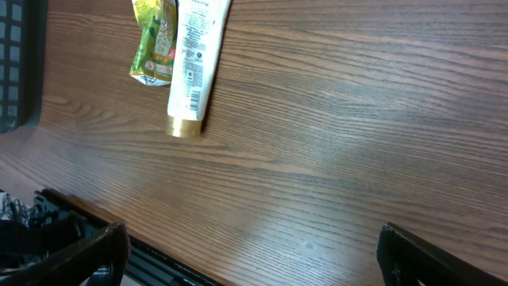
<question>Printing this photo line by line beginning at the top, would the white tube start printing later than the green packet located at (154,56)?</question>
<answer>no</answer>
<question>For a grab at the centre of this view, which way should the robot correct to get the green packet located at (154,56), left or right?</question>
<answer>left</answer>
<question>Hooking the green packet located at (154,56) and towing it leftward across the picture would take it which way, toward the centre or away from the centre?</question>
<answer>away from the centre</answer>
